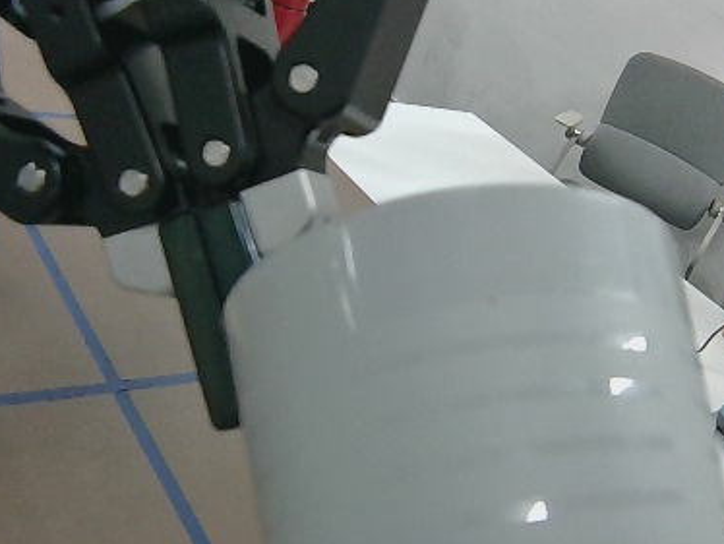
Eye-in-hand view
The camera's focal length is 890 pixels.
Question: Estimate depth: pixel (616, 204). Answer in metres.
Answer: 0.137m

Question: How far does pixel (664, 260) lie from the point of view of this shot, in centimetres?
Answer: 14.4cm

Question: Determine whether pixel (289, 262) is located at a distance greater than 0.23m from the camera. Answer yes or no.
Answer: no

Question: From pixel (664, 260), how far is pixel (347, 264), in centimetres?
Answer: 5.4cm

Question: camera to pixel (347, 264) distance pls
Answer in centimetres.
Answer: 13.0cm

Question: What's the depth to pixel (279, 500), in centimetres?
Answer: 13.8cm

